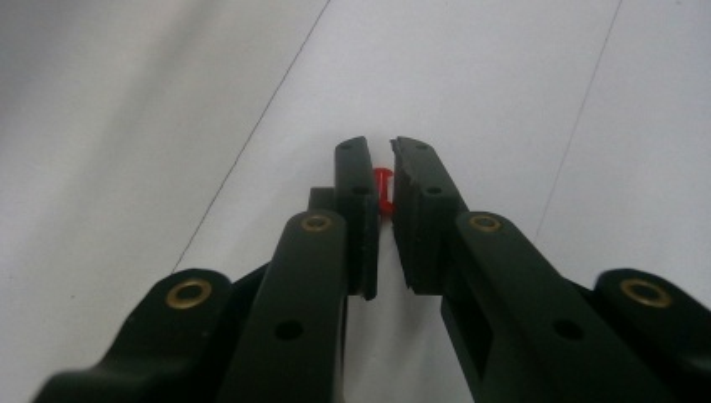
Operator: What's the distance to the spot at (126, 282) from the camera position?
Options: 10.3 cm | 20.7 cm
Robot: 10.3 cm
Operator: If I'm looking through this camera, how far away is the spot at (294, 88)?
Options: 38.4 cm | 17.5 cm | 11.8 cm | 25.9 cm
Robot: 11.8 cm
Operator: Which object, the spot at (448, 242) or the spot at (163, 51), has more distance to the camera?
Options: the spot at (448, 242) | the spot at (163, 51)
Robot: the spot at (163, 51)
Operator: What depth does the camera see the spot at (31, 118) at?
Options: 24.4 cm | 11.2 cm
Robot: 11.2 cm
